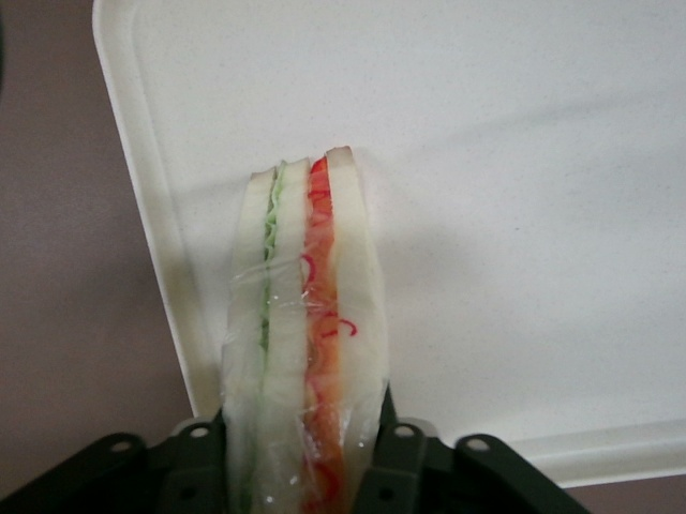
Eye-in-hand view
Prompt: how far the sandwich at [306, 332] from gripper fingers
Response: 50 mm

